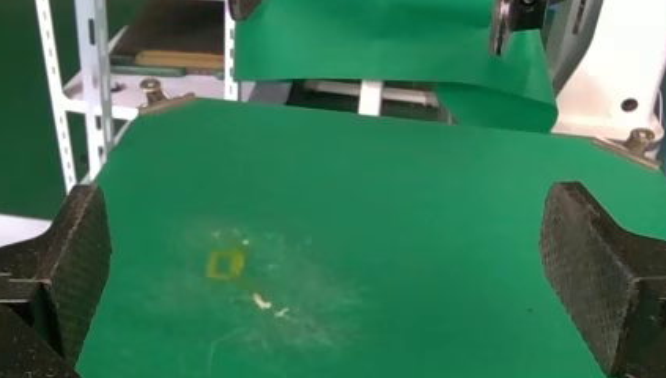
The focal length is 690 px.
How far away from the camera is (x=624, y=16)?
1.936m

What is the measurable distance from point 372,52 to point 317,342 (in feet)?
3.427

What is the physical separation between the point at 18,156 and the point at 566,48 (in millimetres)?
1711

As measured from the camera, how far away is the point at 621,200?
0.753 metres

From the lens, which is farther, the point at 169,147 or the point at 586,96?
the point at 586,96

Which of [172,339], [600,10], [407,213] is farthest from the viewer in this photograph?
[600,10]

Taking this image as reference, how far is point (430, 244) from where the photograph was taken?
0.655 metres

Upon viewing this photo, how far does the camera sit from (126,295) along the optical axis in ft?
1.822

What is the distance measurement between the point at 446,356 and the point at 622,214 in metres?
0.296

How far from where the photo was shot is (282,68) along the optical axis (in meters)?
1.518

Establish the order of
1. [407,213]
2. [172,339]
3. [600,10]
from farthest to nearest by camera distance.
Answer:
[600,10]
[407,213]
[172,339]

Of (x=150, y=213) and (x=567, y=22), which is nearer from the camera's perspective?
(x=150, y=213)

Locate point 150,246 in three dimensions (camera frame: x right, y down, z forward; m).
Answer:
(-0.164, 0.051, 0.605)

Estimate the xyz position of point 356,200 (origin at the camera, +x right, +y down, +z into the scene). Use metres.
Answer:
(0.022, 0.011, 0.695)

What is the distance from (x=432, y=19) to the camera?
1.439m

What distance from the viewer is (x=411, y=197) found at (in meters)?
0.713

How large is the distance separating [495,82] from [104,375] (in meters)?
1.112

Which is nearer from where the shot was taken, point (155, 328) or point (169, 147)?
point (155, 328)

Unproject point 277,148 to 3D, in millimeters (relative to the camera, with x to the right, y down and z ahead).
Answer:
(-62, -45, 756)

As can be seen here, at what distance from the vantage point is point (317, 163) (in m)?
0.742

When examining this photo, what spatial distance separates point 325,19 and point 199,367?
1.090 metres

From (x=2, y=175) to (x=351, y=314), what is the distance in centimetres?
181.1

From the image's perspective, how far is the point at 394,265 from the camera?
2.058 ft
